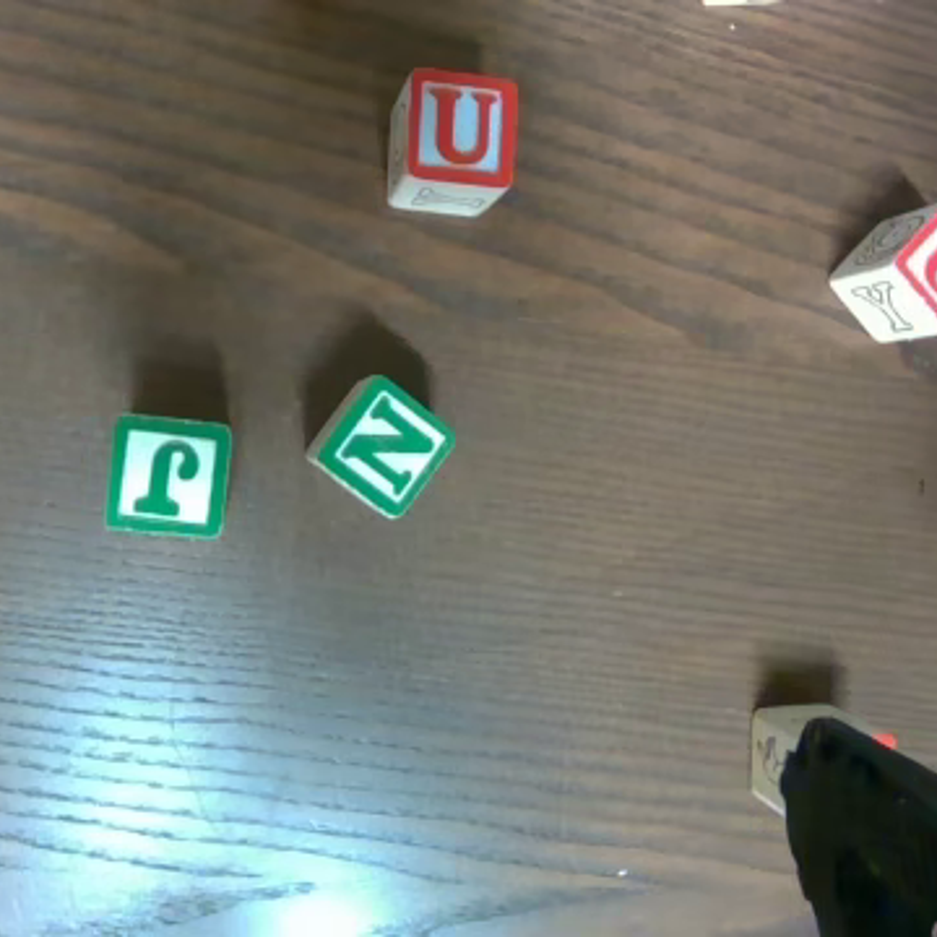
<question>Can I get the width of the green-printed cube near column 381, row 446? A rough figure will do.</question>
<answer>about 3 centimeters</answer>
<question>What distance is the block near column 920, row 274 from the camera at? A rough figure will do.</question>
<answer>about 25 centimeters</answer>
<question>What is the distance between the camera and the green-printed cube near column 381, row 446? A rough figure will do.</question>
<answer>about 23 centimeters</answer>
